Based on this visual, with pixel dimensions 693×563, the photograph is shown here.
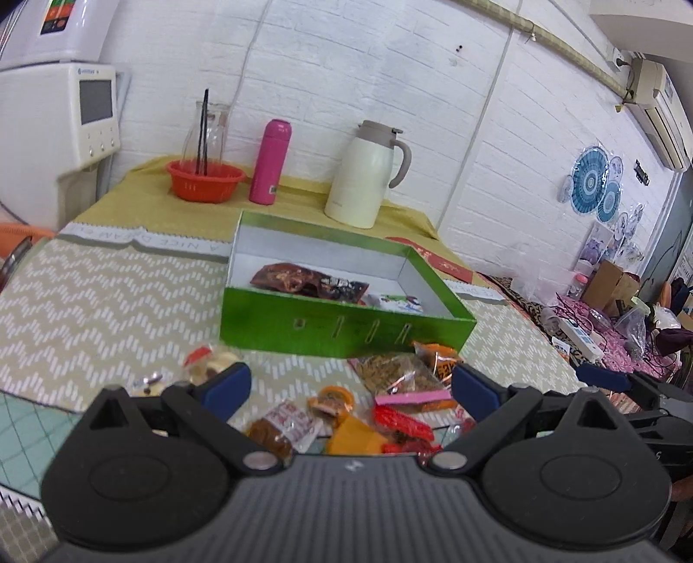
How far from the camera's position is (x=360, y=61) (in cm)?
66.8

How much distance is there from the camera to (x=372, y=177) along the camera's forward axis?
0.727 metres

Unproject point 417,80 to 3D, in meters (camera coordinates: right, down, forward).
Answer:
(0.162, -0.558, 0.730)

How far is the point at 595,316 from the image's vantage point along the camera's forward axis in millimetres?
1085

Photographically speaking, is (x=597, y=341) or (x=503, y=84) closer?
(x=503, y=84)

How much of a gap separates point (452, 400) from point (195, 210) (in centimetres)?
54.7

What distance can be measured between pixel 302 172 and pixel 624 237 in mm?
1757

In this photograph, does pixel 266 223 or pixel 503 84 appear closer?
pixel 266 223

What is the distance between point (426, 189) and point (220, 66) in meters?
0.668

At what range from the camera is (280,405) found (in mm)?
230

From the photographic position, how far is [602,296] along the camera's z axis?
1.265 metres

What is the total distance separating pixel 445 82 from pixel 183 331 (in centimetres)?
87.8

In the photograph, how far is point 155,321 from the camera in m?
0.281

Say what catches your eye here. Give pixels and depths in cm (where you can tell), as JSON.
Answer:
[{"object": "pink strip", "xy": [413, 397], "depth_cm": 27.7}, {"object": "white packet", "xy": [396, 302]}, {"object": "tabletop", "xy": [108, 295], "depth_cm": 28.0}, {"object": "dark red snack pouch", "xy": [299, 279], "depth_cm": 39.7}, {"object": "green box", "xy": [342, 327], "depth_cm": 31.1}]

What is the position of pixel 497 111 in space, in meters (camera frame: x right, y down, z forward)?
(0.433, -0.547, 0.825)

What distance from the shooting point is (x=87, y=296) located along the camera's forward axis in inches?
10.38

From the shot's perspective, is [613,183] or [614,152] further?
[613,183]

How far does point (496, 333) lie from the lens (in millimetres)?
513
